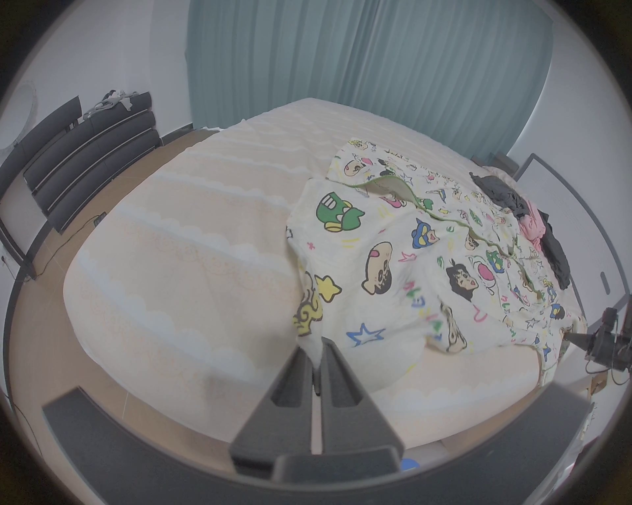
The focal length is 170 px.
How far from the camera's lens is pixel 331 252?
5.17 inches

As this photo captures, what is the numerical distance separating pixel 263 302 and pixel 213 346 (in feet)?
0.14

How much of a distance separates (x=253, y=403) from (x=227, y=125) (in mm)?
2197

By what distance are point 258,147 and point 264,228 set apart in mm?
211

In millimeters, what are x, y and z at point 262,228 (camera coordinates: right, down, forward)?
(-49, -23, 155)

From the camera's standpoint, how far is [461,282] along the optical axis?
0.14 meters

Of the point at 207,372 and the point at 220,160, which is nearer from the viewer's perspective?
the point at 207,372

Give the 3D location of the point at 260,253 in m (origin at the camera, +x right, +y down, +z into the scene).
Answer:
(-0.045, 0.001, 0.138)

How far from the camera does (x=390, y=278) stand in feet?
0.41

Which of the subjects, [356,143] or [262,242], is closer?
[262,242]

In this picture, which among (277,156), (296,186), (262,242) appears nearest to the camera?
(262,242)

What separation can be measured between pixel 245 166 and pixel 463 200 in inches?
16.92

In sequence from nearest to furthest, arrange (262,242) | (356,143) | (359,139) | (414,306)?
(414,306) → (262,242) → (356,143) → (359,139)

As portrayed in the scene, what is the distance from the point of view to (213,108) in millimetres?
1285

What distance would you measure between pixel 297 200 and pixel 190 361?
17.6cm

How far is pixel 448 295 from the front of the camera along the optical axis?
121 millimetres

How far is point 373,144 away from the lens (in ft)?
1.26

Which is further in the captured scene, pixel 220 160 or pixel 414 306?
pixel 220 160

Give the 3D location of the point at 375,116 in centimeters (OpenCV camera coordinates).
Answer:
(38.8, -87.4, 87.7)

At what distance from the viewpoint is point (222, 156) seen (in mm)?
234

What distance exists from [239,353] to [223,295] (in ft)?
0.14

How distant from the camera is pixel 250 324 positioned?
10.2 cm

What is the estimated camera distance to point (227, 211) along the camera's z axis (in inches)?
6.33
